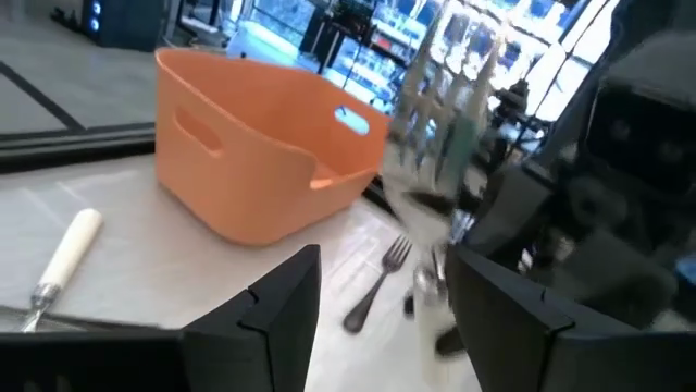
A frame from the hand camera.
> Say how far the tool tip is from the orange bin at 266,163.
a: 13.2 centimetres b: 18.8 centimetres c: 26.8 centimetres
b
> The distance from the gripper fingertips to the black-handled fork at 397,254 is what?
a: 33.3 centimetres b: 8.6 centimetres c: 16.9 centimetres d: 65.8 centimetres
a
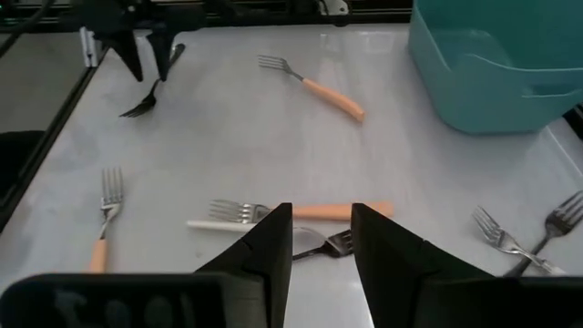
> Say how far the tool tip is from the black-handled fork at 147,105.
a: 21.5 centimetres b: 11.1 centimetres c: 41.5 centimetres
c
